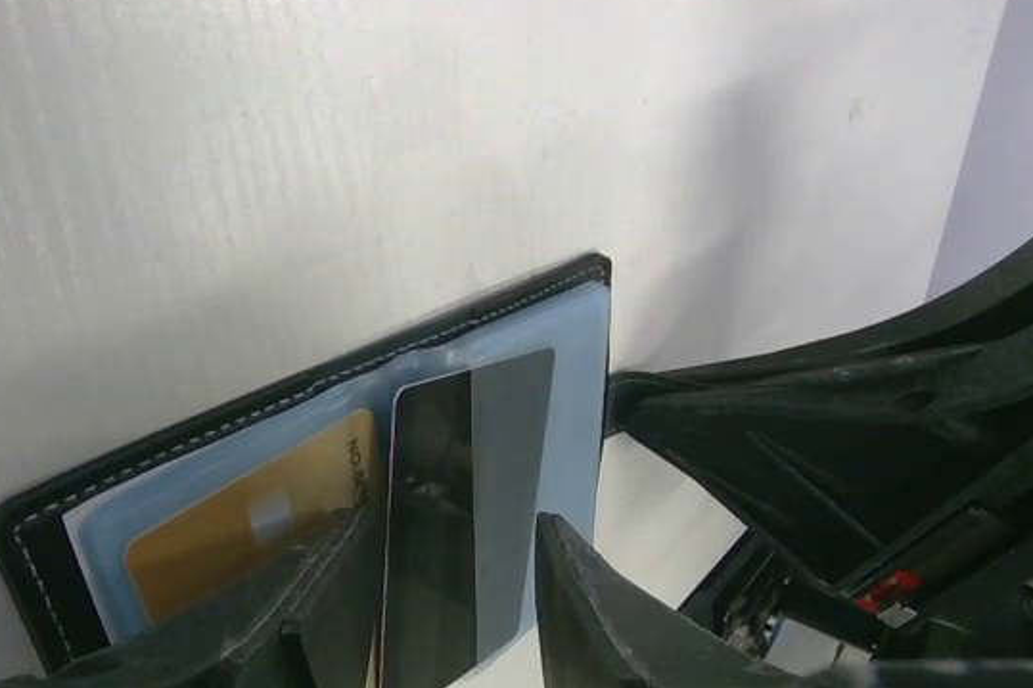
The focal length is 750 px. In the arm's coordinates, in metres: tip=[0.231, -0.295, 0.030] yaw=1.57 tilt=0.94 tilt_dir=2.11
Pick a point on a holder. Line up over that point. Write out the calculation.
Holder: pixel (29, 583)
Where the gripper would land: (413, 497)
Offset right in the picture ≈ -0.069 m
Offset up in the picture ≈ 0.013 m (as if seen from straight overhead; perspective puts the point's pixel below the landing spot)
Picture right, in the arm's axes = (cos(yaw), sin(yaw)) = (cos(1.57), sin(1.57)) = (0.001, 1.000)
Picture up, in the arm's axes = (-sin(yaw), cos(yaw)) = (-1.000, 0.001)
Move = offset right × picture right + offset up × picture up = -0.069 × (0.001, 1.000) + 0.013 × (-1.000, 0.001) = (-0.013, -0.069) m
Goal = tip + move = (0.231, -0.295) + (-0.013, -0.069) = (0.218, -0.364) m
Distance to move = √((-0.013)² + (-0.069)²) = 0.070 m
Lined up to begin with (within 0.02 m)? 0.070 ≥ 0.02, so no
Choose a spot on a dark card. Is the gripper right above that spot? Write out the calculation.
Dark card: pixel (466, 480)
Where the gripper would land: (413, 497)
Offset right in the picture ≈ 0.016 m
Offset up in the picture ≈ -0.003 m
Picture right, in the arm's axes = (cos(yaw), sin(yaw)) = (cos(1.57), sin(1.57)) = (0.001, 1.000)
Picture up, in the arm's axes = (-sin(yaw), cos(yaw)) = (-1.000, 0.001)
Move = offset right × picture right + offset up × picture up = 0.016 × (0.001, 1.000) + (-0.003) × (-1.000, 0.001) = (0.003, 0.016) m
Goal = tip + move = (0.231, -0.295) + (0.003, 0.016) = (0.234, -0.279) m
Distance to move = √(0.003² + 0.016²) = 0.016 m
Lined up (within 0.02 m)? 0.016 < 0.02, so yes
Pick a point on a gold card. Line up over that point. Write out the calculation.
Gold card: pixel (236, 547)
Where the gripper would land: (413, 497)
Offset right in the picture ≈ -0.037 m
Offset up in the picture ≈ 0.004 m
Picture right, in the arm's axes = (cos(yaw), sin(yaw)) = (cos(1.57), sin(1.57)) = (0.001, 1.000)
Picture up, in the arm's axes = (-sin(yaw), cos(yaw)) = (-1.000, 0.001)
Move = offset right × picture right + offset up × picture up = -0.037 × (0.001, 1.000) + 0.004 × (-1.000, 0.001) = (-0.004, -0.037) m
Goal = tip + move = (0.231, -0.295) + (-0.004, -0.037) = (0.227, -0.332) m
Distance to move = √((-0.004)² + (-0.037)²) = 0.037 m
Lined up to begin with (within 0.02 m)? 0.037 ≥ 0.02, so no
